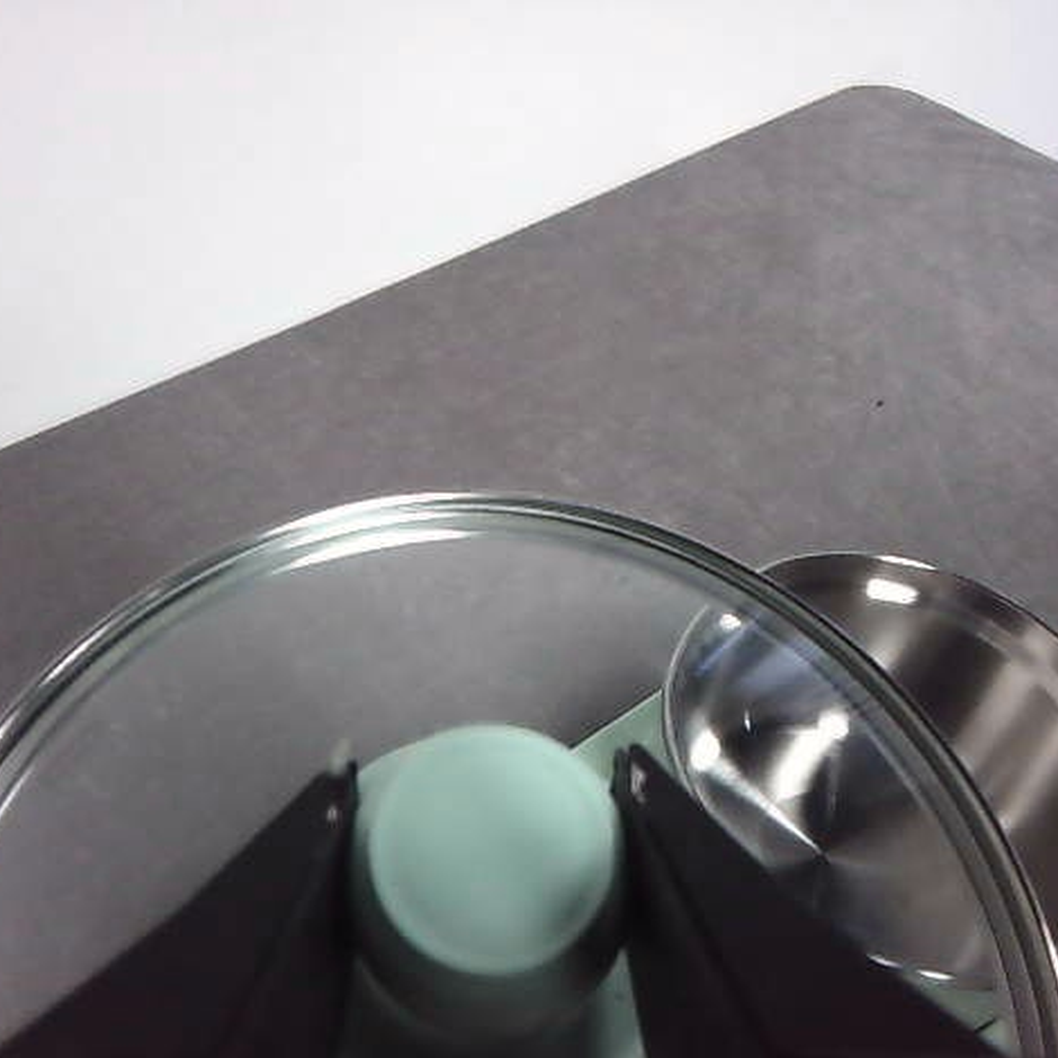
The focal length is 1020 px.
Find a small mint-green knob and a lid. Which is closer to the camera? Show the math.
Small mint-green knob: at (487, 831), depth: about 10.6 cm
Lid: at (377, 624), depth: about 17.1 cm
Comparison: 10.6 < 17.1
Answer: small mint-green knob
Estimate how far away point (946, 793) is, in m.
0.152
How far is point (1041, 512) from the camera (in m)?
0.604
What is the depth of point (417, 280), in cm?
73.5
